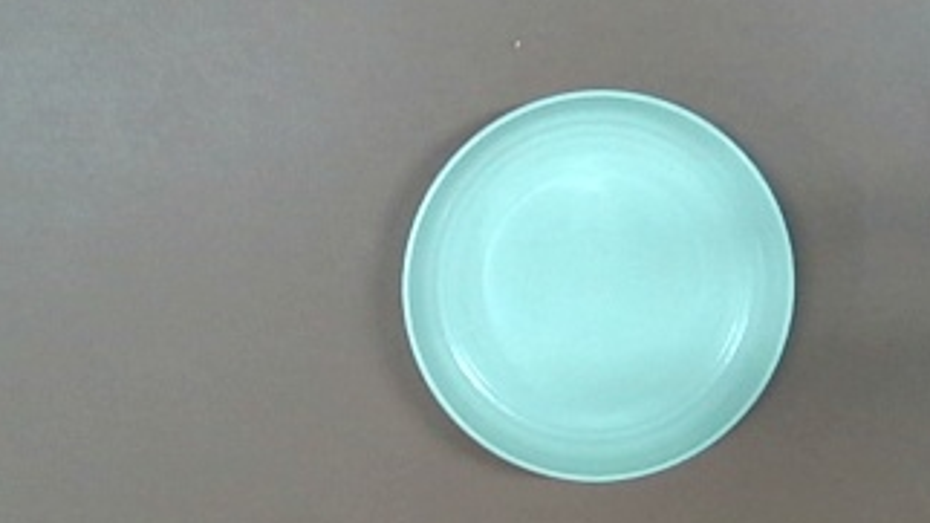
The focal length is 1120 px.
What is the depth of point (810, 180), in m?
0.542
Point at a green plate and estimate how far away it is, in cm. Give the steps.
Pixel: (599, 273)
Edges: (599, 91), (599, 481)
Size in the image = 481 - 91 = 390 px
True size ≈ 18.7 cm
Depth = focal length × true size / size in the image = 1120 × 18.7 / 390 = 53.7 cm
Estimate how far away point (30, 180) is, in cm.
53.6
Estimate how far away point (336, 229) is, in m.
0.545
